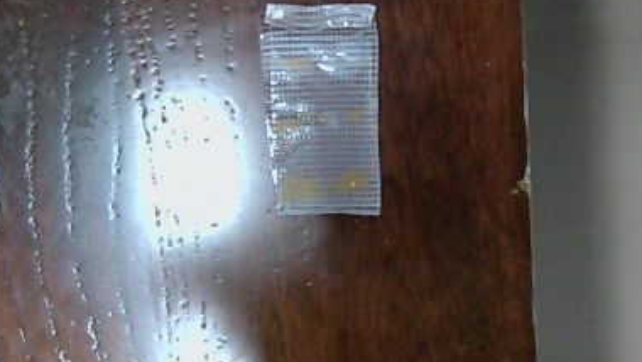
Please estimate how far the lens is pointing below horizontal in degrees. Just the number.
77
